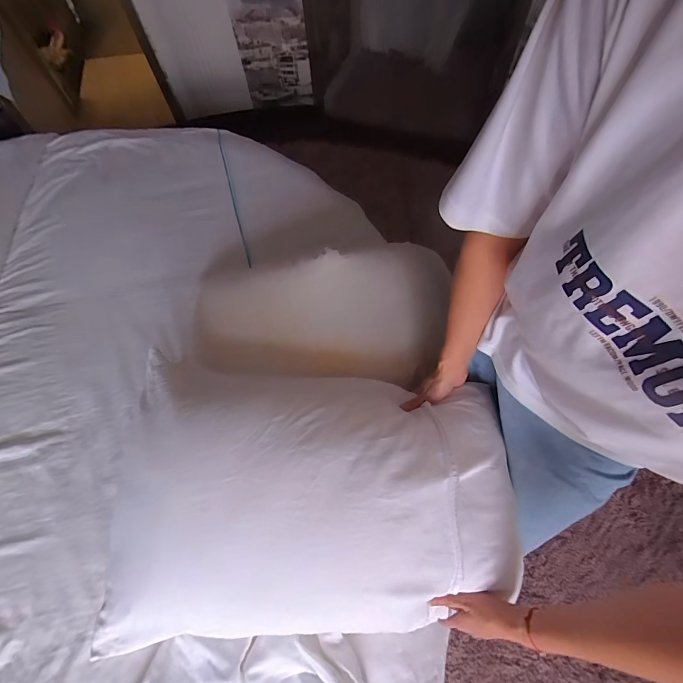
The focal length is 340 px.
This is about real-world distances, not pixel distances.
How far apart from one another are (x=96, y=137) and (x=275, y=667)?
5.411 feet

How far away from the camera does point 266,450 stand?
1.642ft

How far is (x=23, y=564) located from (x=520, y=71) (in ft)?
3.368

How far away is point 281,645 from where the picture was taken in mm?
524

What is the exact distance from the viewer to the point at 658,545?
101.9cm

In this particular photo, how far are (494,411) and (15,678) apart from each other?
91.5 centimetres

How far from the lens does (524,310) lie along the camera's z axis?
0.334 meters

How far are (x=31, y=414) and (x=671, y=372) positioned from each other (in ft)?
3.554

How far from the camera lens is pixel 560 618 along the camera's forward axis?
1.308 ft

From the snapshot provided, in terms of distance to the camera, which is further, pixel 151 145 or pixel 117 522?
pixel 151 145

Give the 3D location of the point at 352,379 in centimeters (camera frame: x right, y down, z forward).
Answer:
(2.0, 6.9, 61.7)

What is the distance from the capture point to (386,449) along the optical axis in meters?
0.502

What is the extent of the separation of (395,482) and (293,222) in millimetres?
877

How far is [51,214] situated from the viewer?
1057 mm

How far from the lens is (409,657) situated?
0.579m

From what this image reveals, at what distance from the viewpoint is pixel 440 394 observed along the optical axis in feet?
1.869

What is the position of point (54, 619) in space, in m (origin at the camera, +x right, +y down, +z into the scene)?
(-0.503, 0.488, 0.592)

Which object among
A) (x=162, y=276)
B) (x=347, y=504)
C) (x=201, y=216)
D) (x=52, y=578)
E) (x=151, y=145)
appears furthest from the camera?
(x=151, y=145)

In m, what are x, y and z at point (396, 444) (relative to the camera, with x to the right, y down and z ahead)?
(0.082, 0.155, 0.508)

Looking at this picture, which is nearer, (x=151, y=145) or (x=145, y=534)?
(x=145, y=534)

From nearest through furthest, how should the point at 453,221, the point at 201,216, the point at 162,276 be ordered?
1. the point at 453,221
2. the point at 162,276
3. the point at 201,216

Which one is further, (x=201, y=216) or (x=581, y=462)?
(x=201, y=216)
